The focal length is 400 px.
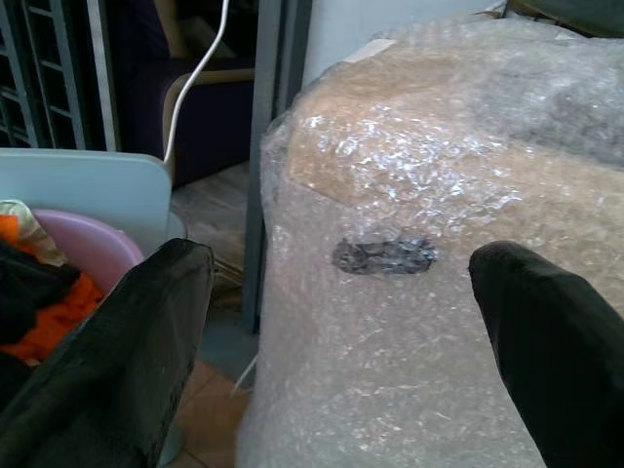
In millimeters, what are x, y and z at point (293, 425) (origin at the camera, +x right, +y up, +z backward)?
(-11, -124, -251)

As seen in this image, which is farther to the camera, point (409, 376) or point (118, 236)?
point (118, 236)

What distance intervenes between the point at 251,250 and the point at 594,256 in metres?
0.91

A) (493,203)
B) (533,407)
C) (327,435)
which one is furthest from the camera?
(327,435)

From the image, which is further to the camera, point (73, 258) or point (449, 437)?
point (73, 258)

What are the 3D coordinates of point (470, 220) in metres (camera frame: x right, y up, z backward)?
(0.066, 0.004, -0.164)

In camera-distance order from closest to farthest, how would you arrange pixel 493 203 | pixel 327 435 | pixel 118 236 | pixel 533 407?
pixel 533 407
pixel 493 203
pixel 327 435
pixel 118 236

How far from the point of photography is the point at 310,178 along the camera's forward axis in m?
0.21

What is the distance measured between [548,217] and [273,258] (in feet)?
0.49

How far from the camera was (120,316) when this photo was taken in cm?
6.4

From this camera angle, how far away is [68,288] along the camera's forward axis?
1.552 feet

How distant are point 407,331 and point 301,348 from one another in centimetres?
7.1

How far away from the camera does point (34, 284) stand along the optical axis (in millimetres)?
418

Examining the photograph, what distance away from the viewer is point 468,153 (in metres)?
0.16

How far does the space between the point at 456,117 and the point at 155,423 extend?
0.501 feet

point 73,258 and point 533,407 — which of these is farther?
point 73,258

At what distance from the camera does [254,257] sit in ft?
3.34

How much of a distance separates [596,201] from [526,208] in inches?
0.89

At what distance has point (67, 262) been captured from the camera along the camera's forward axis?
1.656ft

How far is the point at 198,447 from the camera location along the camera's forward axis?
0.90 meters

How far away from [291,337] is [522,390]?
0.17 m

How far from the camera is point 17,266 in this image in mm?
399

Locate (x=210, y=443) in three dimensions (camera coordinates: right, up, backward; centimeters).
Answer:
(-23.2, -48.6, -90.3)
